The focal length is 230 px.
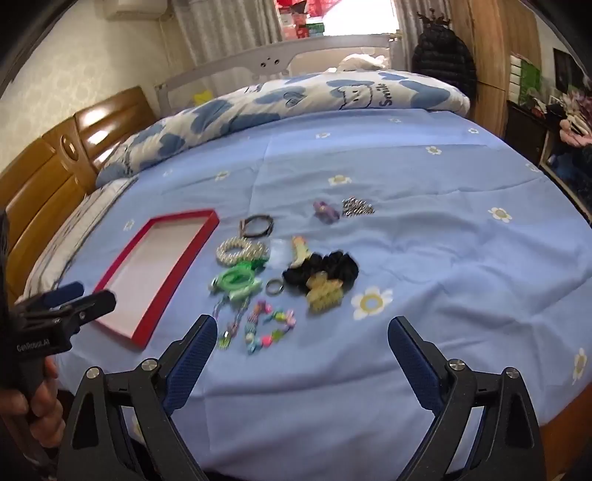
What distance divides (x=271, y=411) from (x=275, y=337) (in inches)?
3.37

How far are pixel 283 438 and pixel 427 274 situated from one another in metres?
0.25

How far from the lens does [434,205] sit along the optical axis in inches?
14.85

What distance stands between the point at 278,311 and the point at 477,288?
25.2cm

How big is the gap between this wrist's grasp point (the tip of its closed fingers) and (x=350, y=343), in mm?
109

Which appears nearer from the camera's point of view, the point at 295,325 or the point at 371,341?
the point at 371,341

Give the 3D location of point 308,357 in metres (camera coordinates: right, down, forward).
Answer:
(0.007, 0.102, 0.210)

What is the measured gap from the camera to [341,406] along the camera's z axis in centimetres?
16.7

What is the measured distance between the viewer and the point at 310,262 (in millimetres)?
299

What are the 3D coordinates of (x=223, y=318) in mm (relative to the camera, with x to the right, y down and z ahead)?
(-99, 82, 272)

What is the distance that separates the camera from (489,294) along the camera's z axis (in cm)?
20.7

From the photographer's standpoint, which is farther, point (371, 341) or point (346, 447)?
point (371, 341)

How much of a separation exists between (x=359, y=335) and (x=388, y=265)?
120 mm

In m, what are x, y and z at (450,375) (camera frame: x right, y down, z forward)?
(0.054, 0.044, 0.061)

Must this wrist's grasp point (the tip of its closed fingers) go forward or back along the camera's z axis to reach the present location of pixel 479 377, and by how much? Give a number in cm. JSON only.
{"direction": "back", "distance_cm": 7.4}

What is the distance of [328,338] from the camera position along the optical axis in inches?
8.88

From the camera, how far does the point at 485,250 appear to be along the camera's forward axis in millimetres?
265

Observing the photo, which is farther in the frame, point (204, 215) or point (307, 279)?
point (204, 215)

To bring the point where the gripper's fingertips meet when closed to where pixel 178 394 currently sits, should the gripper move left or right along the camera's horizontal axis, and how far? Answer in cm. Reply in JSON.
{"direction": "left", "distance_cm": 4.9}

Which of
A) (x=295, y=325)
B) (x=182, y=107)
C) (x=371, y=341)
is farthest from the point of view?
(x=182, y=107)

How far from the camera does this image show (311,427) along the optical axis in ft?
0.51

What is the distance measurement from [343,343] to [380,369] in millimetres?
47

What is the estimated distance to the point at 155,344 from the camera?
24.5 centimetres

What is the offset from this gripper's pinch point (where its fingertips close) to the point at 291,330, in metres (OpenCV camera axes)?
(-0.012, 0.049, 0.115)

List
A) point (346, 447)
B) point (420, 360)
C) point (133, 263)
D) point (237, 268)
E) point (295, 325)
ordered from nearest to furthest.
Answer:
point (420, 360) < point (346, 447) < point (295, 325) < point (237, 268) < point (133, 263)

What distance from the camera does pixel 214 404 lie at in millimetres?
176

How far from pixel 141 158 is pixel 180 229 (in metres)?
0.93
